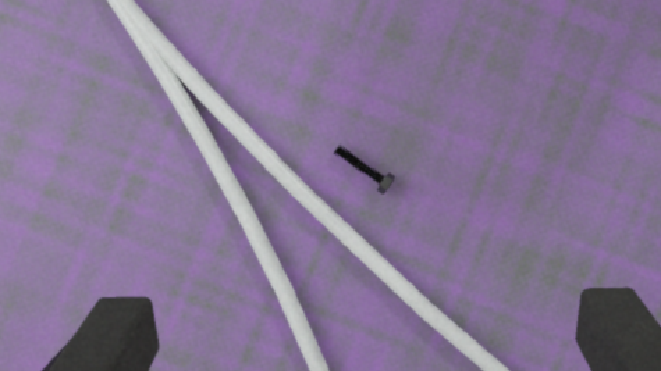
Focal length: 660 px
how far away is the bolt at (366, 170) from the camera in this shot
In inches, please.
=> The camera is 6.2 inches from the bolt at (366, 170).
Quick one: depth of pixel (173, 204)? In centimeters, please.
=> I'd say 16.2 centimeters.
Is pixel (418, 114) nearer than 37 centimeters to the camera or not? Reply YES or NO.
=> YES
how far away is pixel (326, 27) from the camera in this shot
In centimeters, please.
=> It's about 16.3 centimeters away.
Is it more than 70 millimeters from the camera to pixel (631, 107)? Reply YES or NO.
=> YES
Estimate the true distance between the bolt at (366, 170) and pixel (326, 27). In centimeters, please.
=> ~3.7 centimeters
